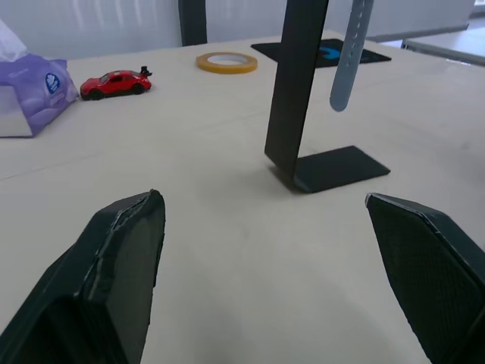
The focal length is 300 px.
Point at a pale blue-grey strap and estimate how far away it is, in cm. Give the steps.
Location: (349, 61)
Edge pixels: (341, 52), (359, 56)
Size in pixels = sqrt((359 - 341)**2 + (56 - 52)**2) = 18 px
True size ~ 1.4 cm
Distance from the camera = focal length * true size / size in pixels = 300 * 1.4 / 18 = 23.3 cm
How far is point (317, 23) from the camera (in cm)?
19.6
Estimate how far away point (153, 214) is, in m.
0.09
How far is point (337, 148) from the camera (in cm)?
34.3
